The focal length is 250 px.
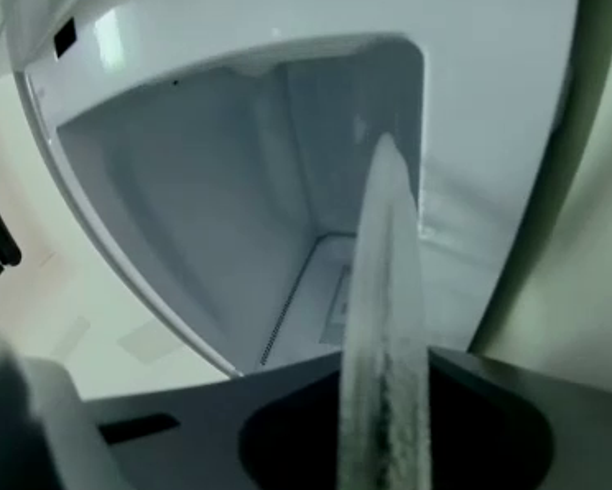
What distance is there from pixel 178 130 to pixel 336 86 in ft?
0.564

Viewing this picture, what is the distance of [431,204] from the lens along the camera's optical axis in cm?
6.3

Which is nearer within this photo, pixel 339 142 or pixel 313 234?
pixel 339 142

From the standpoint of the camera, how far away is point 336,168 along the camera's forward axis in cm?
33.8

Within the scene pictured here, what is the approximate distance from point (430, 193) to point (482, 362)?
0.065m

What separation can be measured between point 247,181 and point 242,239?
0.195 ft

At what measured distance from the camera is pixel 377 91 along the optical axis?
23.4 centimetres

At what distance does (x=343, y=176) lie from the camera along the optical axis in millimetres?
345

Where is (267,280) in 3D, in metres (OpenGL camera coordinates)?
(-0.048, -0.043, -0.317)

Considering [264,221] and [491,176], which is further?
[264,221]

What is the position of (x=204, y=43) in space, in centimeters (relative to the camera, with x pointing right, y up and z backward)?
(-2.9, 4.8, -5.4)

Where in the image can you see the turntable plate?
(380,349)

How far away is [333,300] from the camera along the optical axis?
14.51 inches

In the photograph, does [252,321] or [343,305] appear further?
[343,305]

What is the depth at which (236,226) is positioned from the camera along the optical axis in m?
0.259

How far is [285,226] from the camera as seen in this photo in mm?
346

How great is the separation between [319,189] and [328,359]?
31.6cm

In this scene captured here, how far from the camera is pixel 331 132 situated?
300 millimetres
